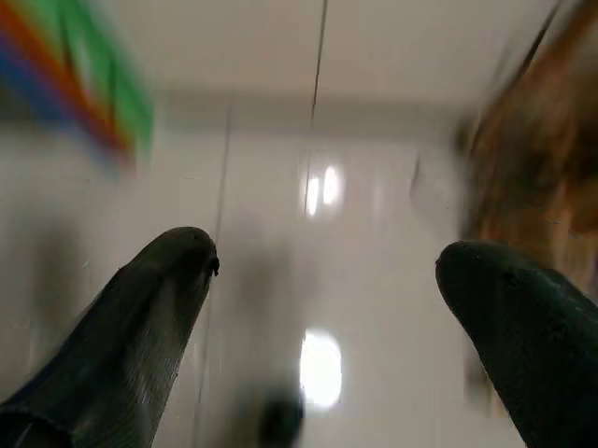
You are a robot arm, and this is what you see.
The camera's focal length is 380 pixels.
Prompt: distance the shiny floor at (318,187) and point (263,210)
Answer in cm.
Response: 12.8

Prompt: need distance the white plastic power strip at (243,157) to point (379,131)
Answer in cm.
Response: Not found.

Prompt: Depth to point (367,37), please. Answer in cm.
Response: 52.9

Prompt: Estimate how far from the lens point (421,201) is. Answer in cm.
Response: 83.1

